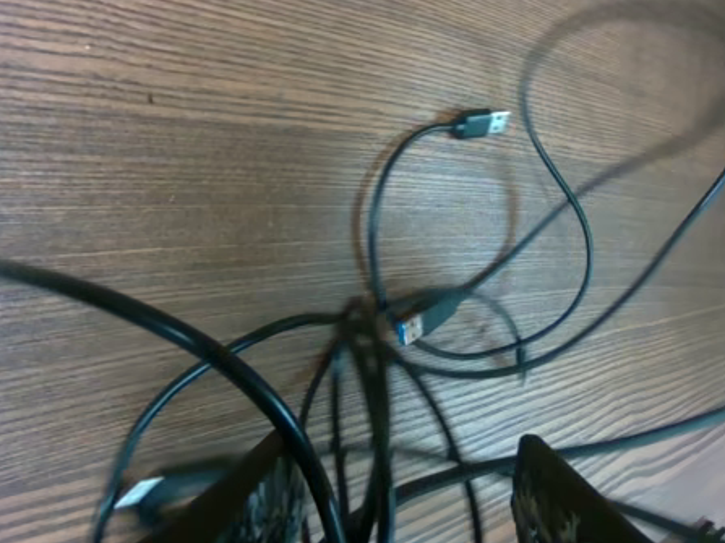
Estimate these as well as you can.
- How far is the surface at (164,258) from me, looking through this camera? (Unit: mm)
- 191 mm.
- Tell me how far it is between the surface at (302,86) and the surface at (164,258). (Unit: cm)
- 9 cm.
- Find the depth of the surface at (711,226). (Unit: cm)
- 44 cm.
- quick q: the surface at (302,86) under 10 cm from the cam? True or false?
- False.
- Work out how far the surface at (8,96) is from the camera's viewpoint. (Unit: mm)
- 163 mm.
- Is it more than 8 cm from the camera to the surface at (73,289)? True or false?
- True.
